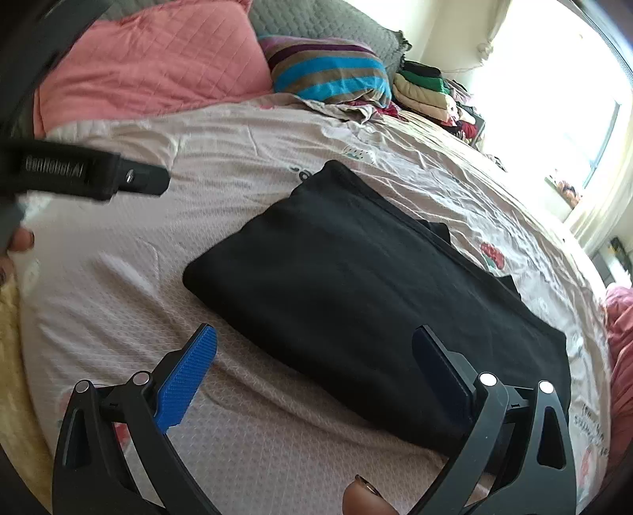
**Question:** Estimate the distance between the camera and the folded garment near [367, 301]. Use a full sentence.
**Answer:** The image puts the folded garment near [367, 301] at a depth of 15.1 cm.

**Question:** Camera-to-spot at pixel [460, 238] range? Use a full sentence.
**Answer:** The spot at pixel [460, 238] sits 31.2 cm from the camera.

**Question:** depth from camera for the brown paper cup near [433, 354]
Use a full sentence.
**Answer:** I don't see any brown paper cup in this image.

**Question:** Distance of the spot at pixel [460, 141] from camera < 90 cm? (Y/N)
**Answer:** N

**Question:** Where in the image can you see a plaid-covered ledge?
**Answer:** There isn't a plaid-covered ledge in this view.

